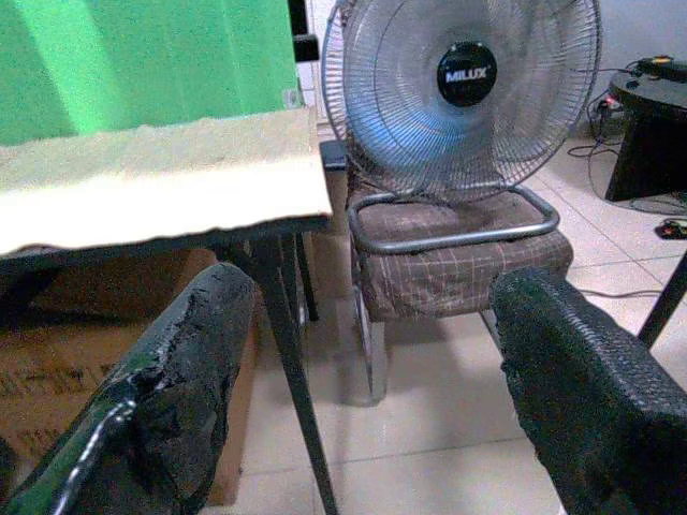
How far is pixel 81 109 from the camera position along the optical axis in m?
0.621

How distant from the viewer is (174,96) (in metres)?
0.617

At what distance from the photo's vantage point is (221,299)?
84 mm

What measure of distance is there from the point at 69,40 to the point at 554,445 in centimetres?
70.6

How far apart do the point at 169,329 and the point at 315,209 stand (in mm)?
311

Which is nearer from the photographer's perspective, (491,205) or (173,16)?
(173,16)

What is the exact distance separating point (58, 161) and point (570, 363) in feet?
2.122

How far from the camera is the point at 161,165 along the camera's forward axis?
0.510 meters

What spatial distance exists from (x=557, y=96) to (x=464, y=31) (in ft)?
0.616

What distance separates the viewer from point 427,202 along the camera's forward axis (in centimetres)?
92.8

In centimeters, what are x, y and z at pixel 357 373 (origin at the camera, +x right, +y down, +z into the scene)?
(3.5, 29.8, 106.7)

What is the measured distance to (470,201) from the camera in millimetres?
893

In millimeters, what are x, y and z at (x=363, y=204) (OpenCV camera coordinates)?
(43, -103, 944)

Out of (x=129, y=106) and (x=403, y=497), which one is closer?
(x=129, y=106)

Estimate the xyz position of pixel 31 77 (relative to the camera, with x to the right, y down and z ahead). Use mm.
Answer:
(-425, -238, 594)

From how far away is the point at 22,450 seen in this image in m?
0.748

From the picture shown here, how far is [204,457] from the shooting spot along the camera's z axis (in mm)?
72

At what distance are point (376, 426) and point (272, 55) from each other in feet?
2.470

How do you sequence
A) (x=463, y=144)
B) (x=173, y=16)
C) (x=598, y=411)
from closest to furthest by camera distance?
(x=598, y=411) → (x=173, y=16) → (x=463, y=144)

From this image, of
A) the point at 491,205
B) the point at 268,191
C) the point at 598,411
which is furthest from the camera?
the point at 491,205

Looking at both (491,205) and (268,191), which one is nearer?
(268,191)

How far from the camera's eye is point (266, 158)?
1.624 ft

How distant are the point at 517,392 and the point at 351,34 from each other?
67.8cm
